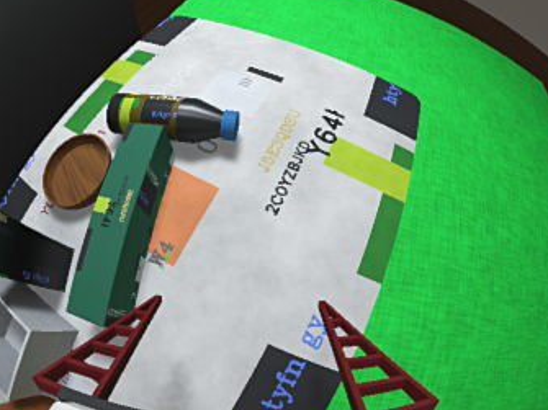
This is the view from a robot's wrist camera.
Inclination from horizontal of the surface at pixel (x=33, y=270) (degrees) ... 90
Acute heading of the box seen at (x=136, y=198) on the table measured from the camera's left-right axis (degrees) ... 83
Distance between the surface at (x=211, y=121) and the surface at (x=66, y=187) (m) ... 0.18
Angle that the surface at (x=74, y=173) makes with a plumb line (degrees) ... 90
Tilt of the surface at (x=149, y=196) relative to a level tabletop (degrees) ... 90
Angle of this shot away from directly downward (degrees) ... 22
